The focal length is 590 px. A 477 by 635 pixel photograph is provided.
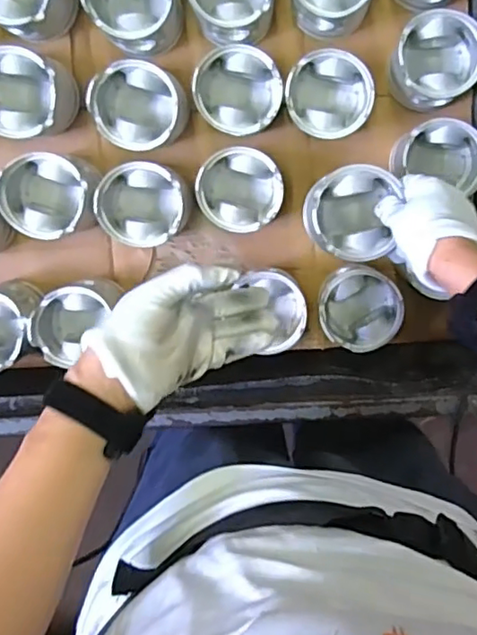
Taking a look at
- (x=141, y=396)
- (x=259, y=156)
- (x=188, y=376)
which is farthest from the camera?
(x=259, y=156)

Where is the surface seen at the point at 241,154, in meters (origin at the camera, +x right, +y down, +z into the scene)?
(0.004, -0.177, 0.623)

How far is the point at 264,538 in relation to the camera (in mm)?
373

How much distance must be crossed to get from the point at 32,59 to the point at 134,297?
0.331 m

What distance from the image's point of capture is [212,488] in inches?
18.44

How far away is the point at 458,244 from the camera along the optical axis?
0.452 metres

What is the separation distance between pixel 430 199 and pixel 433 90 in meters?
0.185

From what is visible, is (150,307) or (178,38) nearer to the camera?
(150,307)

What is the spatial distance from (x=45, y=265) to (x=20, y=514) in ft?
1.380

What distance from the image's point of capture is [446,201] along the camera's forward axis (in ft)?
1.576

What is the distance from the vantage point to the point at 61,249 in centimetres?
73.8

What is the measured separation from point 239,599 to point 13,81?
22.96 inches

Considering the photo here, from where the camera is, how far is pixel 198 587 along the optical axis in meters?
0.356

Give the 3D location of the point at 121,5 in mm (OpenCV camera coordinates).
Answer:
(-131, -349, 640)

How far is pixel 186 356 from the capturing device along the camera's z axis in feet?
1.526

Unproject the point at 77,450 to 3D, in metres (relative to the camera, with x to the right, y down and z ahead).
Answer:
(-0.102, 0.084, 0.404)

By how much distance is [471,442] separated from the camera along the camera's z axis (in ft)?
4.165

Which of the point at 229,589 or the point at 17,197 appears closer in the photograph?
the point at 229,589

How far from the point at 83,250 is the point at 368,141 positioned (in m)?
0.372

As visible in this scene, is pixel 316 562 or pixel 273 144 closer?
pixel 316 562

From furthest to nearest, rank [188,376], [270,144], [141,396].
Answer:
[270,144] > [188,376] > [141,396]

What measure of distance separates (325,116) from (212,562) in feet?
1.490

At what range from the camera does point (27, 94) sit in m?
0.662
